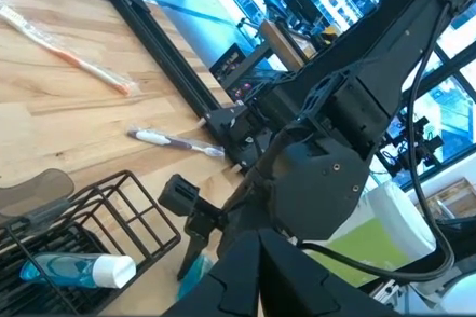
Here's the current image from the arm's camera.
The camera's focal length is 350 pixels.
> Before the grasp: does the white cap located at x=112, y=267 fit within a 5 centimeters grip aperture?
Yes
